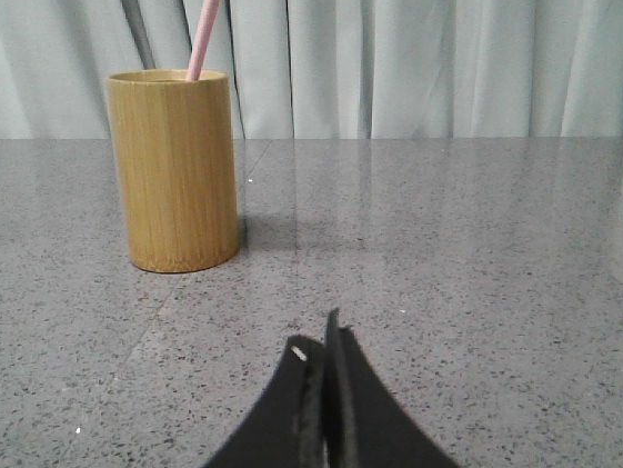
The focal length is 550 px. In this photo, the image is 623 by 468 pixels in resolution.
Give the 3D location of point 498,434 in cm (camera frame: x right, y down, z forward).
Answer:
(7.9, 8.4, 23.5)

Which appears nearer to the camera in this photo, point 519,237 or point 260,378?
point 260,378

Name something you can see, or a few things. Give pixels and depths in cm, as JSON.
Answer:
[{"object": "cylinder", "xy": [176, 171], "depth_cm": 35.5}, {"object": "chopstick", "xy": [207, 21], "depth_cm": 32.3}]

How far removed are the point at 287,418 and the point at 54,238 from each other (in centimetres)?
42.4

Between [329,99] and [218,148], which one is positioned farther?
[329,99]

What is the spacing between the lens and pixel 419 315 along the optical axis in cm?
32.5

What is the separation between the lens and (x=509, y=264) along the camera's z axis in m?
0.386

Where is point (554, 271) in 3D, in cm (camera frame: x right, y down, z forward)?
(16.5, 2.5, 37.3)

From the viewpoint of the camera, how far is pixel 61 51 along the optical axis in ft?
2.429

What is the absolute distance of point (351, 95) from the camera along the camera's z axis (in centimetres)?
73.9

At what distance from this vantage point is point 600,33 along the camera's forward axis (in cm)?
67.1

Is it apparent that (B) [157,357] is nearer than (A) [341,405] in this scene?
No

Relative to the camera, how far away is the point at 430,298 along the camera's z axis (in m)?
0.343

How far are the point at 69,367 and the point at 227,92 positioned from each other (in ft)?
0.648

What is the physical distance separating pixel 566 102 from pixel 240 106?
434 millimetres

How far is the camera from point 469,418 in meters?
0.244

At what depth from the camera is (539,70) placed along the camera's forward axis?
705 mm

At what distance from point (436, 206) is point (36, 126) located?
602mm
